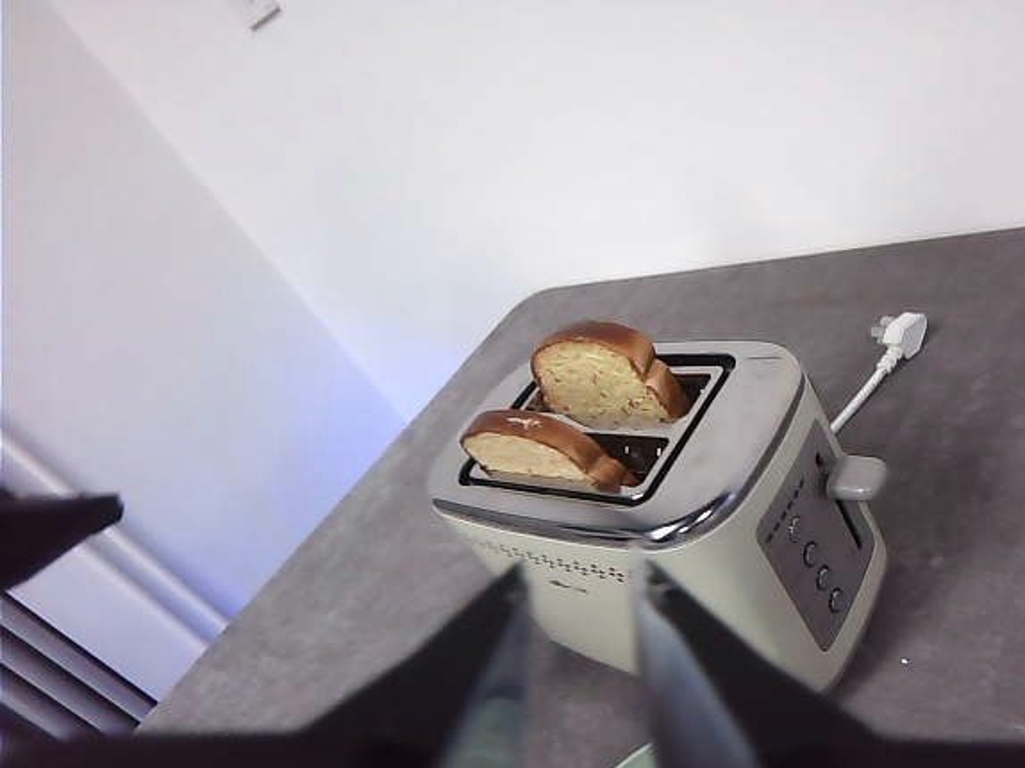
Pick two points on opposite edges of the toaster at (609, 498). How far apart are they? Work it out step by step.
Physical size ≈ 28.5 cm
Edges: (428, 481), (875, 523)
Apparent size = √((875 − 428)² + (523 − 481)²) = 449 px
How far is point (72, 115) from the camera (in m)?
1.300
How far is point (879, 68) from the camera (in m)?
0.701
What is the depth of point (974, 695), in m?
0.445
